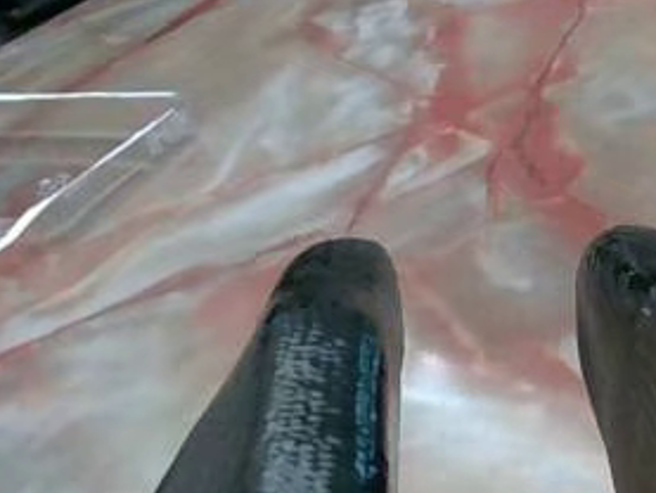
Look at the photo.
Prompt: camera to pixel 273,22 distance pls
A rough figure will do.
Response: 57 cm

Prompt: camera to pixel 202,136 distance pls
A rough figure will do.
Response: 44 cm

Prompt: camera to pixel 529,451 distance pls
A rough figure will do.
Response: 20 cm

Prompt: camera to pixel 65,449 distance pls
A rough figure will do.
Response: 26 cm

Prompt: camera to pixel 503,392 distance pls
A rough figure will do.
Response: 22 cm

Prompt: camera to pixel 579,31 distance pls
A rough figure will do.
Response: 40 cm

